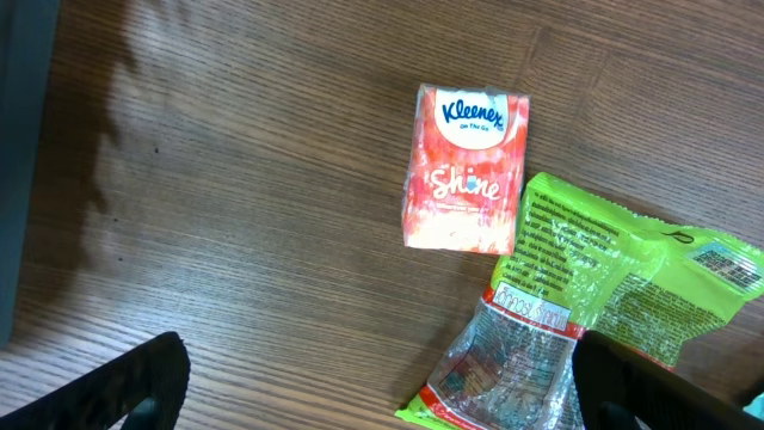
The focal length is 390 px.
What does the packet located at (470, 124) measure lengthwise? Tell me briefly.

7.3 cm or so.

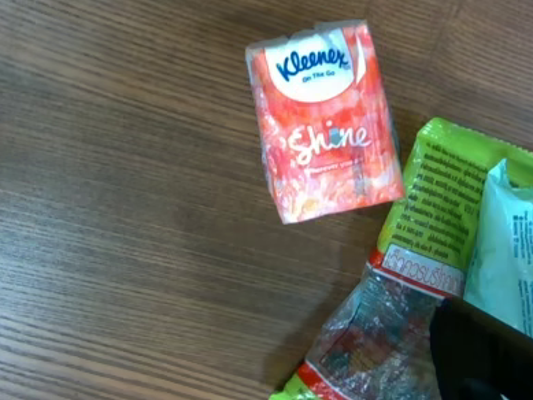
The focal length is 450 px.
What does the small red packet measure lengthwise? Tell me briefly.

7.4 cm or so.

